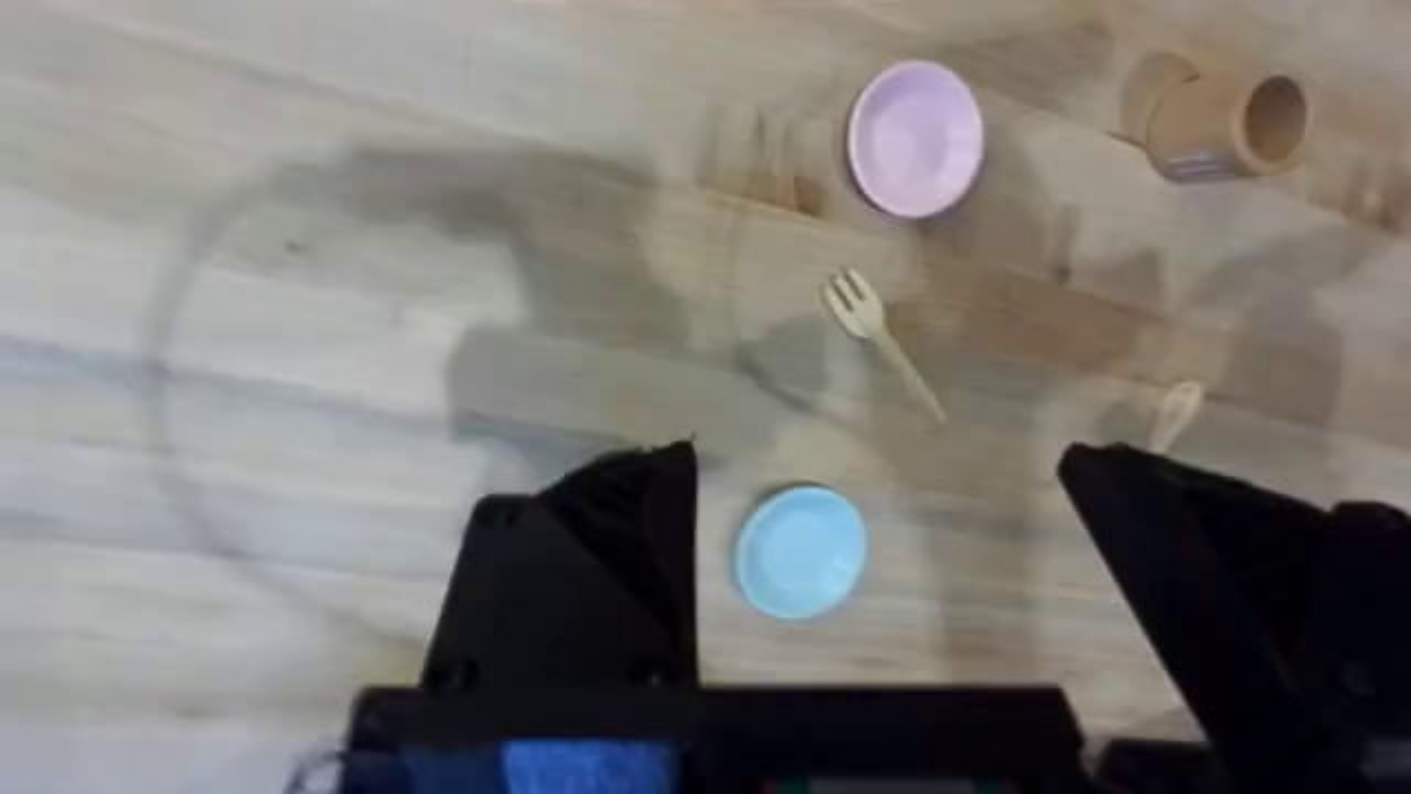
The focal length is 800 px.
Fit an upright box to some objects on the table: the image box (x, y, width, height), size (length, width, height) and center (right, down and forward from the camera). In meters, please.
brown cup: [1144, 75, 168, 106], [0.061, 0.054, 0.059], [0.292, -0.150, 0.459] m

